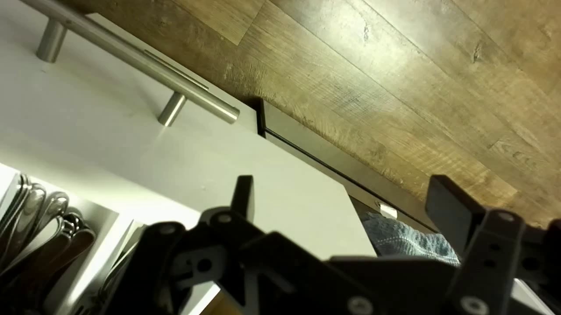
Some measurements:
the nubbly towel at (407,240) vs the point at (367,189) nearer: nubbly towel at (407,240)
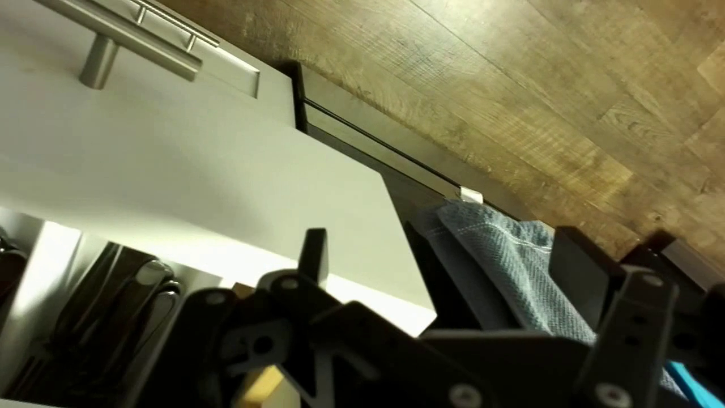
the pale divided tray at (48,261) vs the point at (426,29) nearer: pale divided tray at (48,261)
